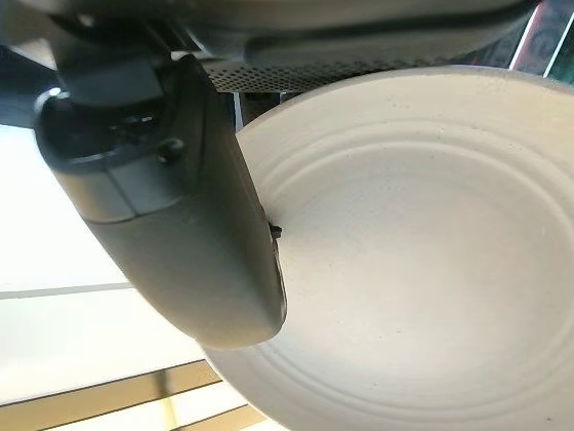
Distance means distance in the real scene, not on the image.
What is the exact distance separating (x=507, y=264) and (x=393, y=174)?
6.2 centimetres

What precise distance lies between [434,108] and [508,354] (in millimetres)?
126

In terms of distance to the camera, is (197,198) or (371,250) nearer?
(197,198)

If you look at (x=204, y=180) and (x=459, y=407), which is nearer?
(x=204, y=180)

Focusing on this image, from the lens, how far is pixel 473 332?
14.9 centimetres

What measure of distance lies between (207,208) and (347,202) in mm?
85

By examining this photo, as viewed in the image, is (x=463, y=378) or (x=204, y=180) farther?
(x=463, y=378)

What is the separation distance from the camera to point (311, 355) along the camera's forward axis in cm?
17.8

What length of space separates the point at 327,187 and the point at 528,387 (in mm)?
133

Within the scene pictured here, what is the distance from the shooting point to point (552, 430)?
13.7 centimetres

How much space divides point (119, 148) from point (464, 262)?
0.138 metres

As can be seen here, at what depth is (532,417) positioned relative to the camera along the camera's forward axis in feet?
0.467

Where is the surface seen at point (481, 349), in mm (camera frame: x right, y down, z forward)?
(94, 65, 151)

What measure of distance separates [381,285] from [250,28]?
12.8 centimetres

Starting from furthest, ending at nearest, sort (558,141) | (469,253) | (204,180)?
(469,253)
(558,141)
(204,180)

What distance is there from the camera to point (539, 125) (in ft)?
0.292

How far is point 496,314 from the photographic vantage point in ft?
0.466

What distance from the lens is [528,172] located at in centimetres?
10.6

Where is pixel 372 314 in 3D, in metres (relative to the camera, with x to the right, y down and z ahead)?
(0.044, 0.051, 0.159)

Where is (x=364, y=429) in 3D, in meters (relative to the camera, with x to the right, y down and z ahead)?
(0.044, 0.121, 0.174)

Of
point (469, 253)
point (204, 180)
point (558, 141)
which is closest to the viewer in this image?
point (204, 180)

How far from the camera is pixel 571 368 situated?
134mm

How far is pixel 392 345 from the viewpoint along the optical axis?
16.5cm
